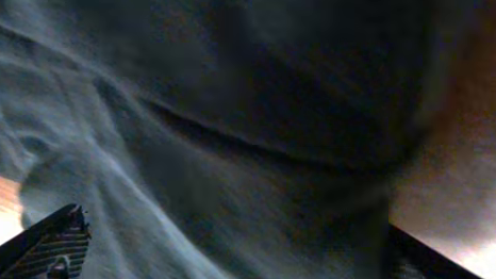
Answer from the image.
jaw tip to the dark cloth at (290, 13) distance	5.9 cm
